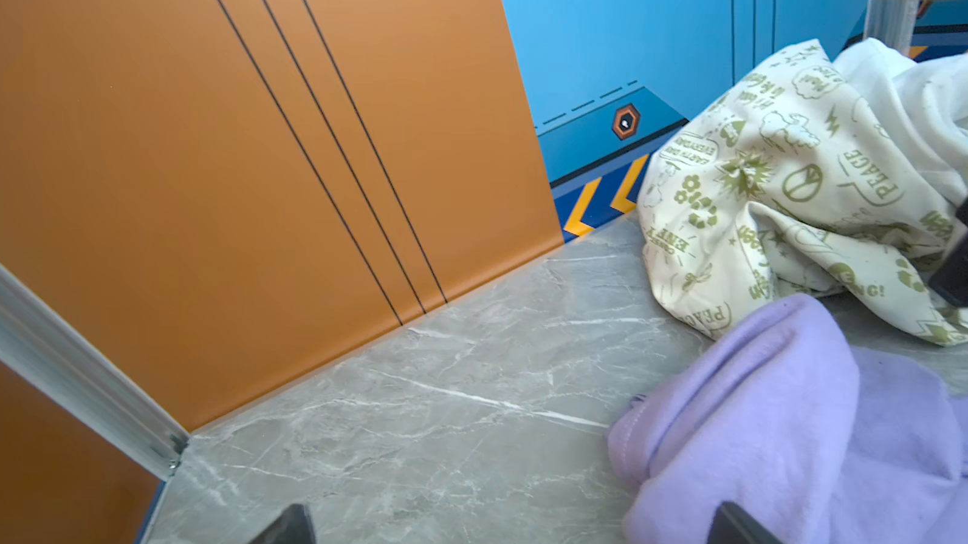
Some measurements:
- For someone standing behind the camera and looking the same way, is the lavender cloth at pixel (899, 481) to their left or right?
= right
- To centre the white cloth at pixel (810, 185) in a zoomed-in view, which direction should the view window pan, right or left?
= right
